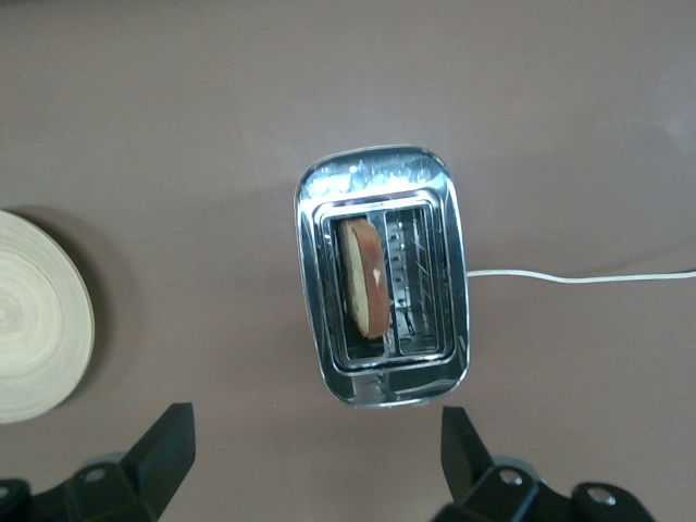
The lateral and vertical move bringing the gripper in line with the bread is 0.024 meters right and 0.044 meters up.
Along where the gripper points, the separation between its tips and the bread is 0.195 meters.
